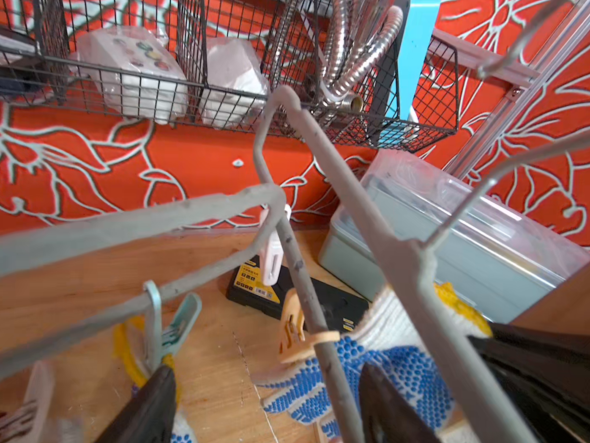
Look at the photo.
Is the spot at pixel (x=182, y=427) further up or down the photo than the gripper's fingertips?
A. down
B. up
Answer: A. down
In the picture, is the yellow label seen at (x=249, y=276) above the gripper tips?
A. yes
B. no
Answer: A. yes
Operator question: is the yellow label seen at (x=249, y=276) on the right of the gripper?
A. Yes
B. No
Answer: B. No
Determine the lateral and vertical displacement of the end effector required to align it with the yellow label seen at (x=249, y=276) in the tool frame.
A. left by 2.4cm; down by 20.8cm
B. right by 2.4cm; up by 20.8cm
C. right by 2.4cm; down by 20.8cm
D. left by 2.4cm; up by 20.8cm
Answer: A. left by 2.4cm; down by 20.8cm
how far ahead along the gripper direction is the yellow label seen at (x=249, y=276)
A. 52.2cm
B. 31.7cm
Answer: B. 31.7cm
